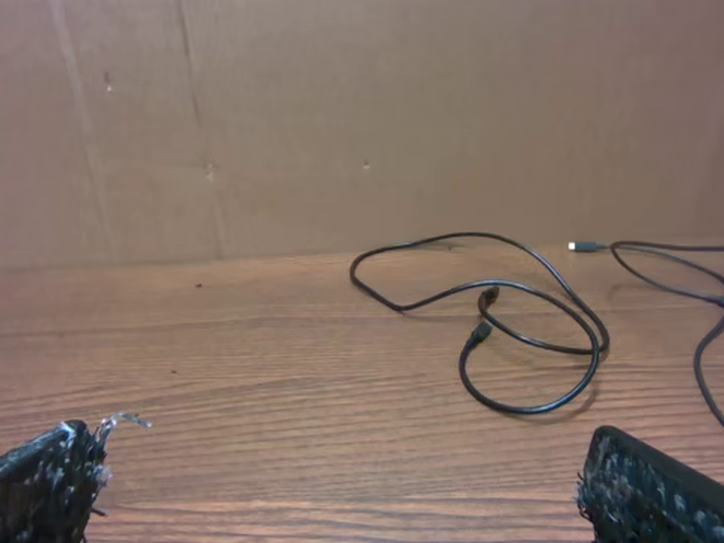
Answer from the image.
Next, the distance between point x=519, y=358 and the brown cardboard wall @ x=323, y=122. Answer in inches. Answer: That's roughly 13.5 inches.
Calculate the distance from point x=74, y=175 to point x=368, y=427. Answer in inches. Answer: Looks like 19.4 inches.
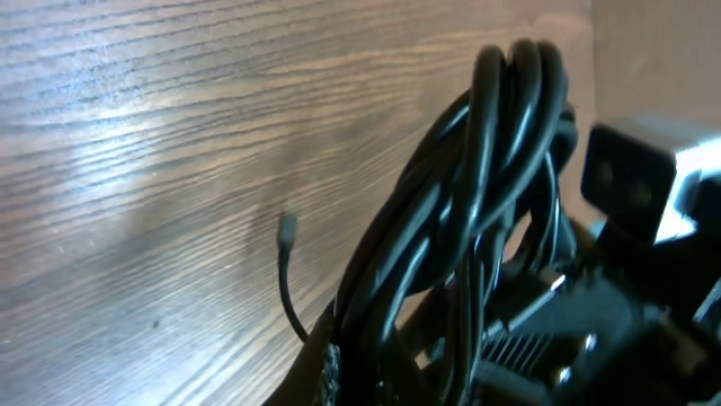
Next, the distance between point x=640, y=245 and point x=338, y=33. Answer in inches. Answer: That's roughly 9.9 inches.
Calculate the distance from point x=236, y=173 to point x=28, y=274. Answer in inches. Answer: Looks like 4.7 inches.
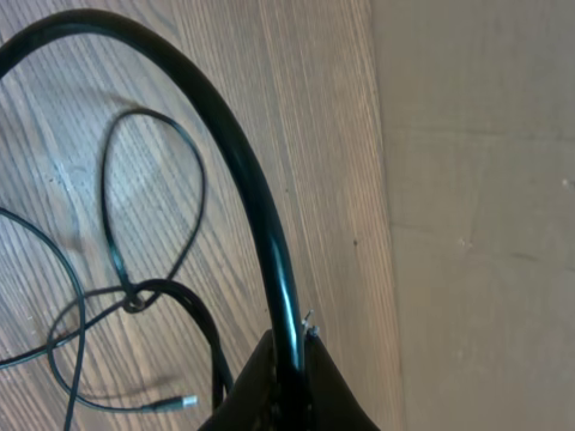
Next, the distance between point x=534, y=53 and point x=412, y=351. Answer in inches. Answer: That's roughly 19.2 inches.
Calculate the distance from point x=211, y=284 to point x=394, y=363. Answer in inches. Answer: Looks like 16.7 inches.
